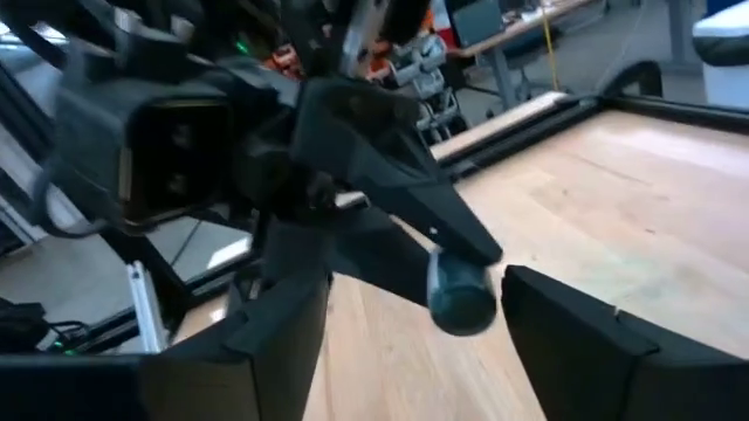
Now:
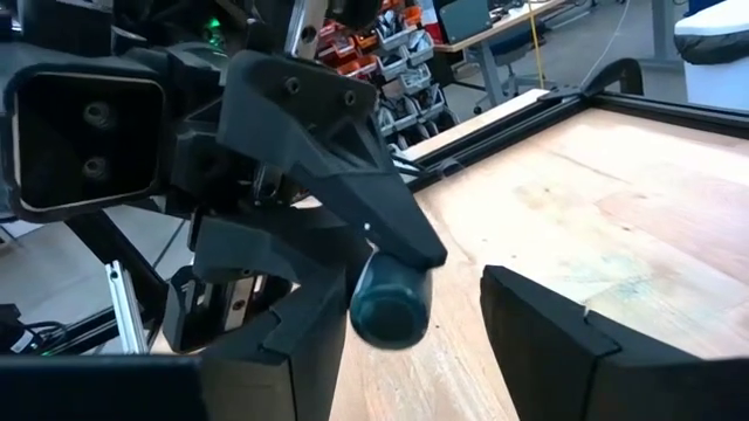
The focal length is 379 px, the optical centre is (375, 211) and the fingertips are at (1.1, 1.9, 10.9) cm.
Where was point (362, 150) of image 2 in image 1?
[412, 160]
